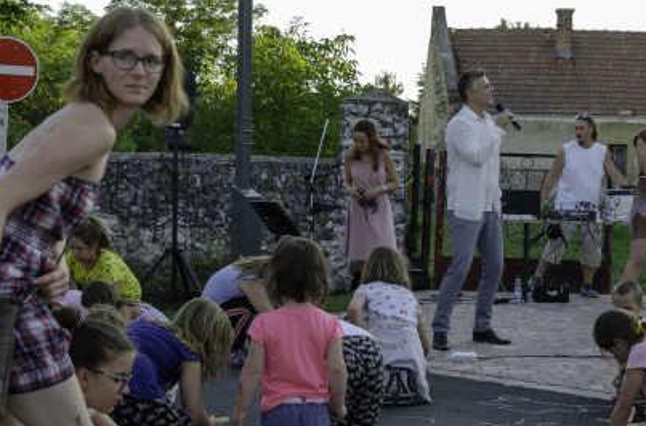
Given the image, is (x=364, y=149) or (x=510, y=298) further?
(x=510, y=298)

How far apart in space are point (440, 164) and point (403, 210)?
1451mm

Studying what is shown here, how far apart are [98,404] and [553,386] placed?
4.76 m

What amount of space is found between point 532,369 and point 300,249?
4559 mm

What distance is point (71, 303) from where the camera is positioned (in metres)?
6.34

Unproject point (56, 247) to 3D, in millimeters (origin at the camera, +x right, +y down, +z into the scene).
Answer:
(-730, 96, 3013)

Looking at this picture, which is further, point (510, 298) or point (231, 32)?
point (231, 32)

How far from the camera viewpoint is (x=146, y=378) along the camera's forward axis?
5.14m

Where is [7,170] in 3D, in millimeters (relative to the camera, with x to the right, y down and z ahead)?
(-810, -107, 2837)

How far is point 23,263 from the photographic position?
2.90 metres

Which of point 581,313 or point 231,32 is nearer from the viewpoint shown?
point 581,313

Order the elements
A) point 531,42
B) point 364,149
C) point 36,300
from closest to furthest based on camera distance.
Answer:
point 36,300 < point 364,149 < point 531,42

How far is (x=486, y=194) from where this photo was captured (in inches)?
370

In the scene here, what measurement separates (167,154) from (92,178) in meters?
11.9

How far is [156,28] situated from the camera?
3.09 metres

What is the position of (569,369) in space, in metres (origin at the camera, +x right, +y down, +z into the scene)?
(1.99, 1.26, 8.54)

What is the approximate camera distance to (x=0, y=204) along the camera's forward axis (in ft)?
9.12

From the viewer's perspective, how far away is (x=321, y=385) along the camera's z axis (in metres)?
4.45

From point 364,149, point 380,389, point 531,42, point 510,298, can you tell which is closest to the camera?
point 380,389

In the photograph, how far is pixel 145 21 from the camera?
3.07 m

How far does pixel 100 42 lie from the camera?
301 cm

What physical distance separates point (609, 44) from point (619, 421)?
116 ft

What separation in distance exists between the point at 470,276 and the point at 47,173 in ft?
38.1
